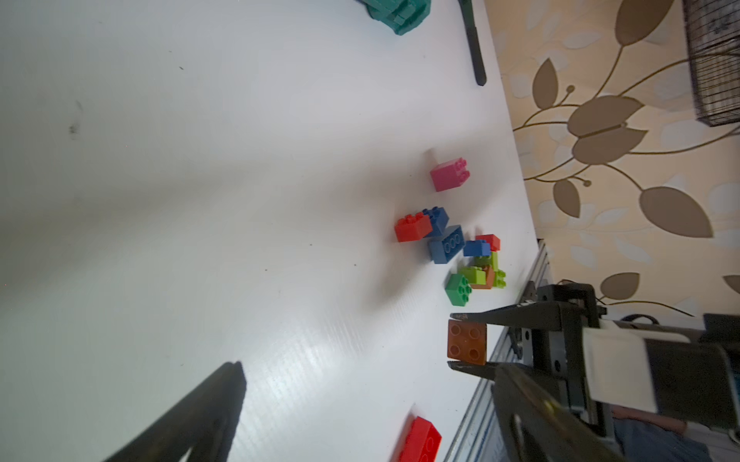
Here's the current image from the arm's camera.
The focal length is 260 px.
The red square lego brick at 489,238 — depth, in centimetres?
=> roughly 44.2 centimetres
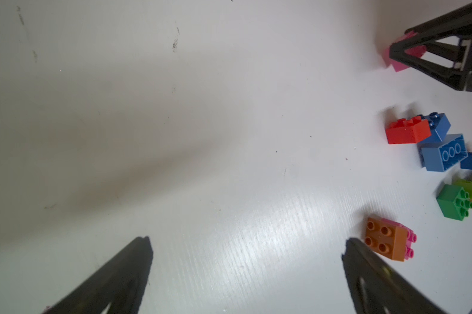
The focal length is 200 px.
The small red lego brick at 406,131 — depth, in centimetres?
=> roughly 23.4 centimetres
